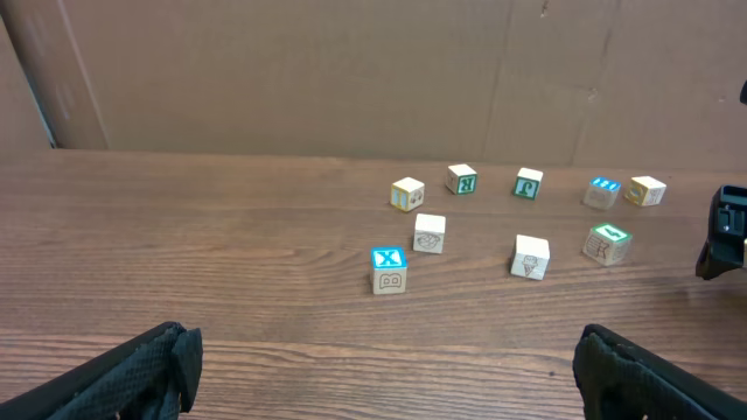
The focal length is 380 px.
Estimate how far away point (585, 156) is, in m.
0.611
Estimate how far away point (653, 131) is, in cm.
58.6
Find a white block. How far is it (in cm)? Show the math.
Pixel: (428, 223)
Edge pixels: (427, 252), (431, 215)
Apparent span = √((431 − 427)² + (252 − 215)²) = 37 px
True span ≈ 3.9 cm
Distance from the camera = focal length × true span / apparent span = 380 × 3.9 / 37 = 40.1 cm
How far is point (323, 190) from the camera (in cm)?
51.9
